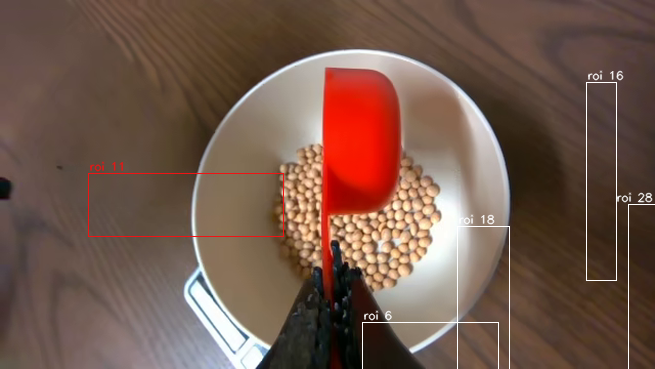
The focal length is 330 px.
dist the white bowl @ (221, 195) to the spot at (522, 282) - 210 mm
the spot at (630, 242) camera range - 216 mm
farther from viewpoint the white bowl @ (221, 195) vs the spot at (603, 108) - The spot at (603, 108)
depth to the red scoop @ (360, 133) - 106 mm
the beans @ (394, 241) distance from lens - 218 mm
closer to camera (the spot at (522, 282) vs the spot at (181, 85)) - The spot at (522, 282)
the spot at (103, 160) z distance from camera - 361 mm
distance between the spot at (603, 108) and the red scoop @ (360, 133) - 239 mm
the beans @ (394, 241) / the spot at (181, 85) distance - 284 mm
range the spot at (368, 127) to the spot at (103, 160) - 360 mm
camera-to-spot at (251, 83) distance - 334 mm
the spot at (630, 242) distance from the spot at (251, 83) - 329 mm
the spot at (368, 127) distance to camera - 107 mm
